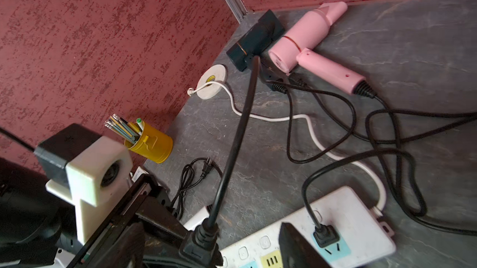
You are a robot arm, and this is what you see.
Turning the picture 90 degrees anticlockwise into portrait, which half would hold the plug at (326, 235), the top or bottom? Top.
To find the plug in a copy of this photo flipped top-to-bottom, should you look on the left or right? Right.
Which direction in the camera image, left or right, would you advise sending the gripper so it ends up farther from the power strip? Left.
